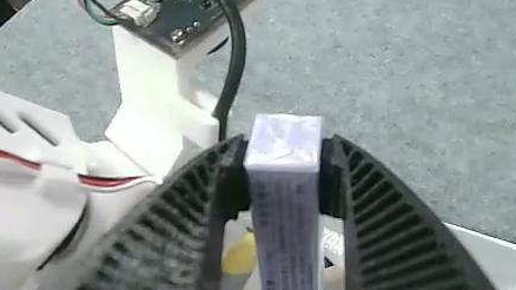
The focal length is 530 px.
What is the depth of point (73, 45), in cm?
56.6
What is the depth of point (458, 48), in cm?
43.9
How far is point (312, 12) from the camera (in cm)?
50.5
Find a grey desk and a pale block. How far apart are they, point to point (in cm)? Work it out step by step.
Grey desk: at (477, 25), depth ≈ 44.8 cm
Pale block: at (284, 230), depth ≈ 13.7 cm
Gap across the image ≈ 16.3 cm
Depth gap = 44.8 - 13.7 = 31.1 cm
Distance = sqrt(gap across the image^2 + depth gap^2) = sqrt(16.3^2 + 31.1^2) = 35.1 cm
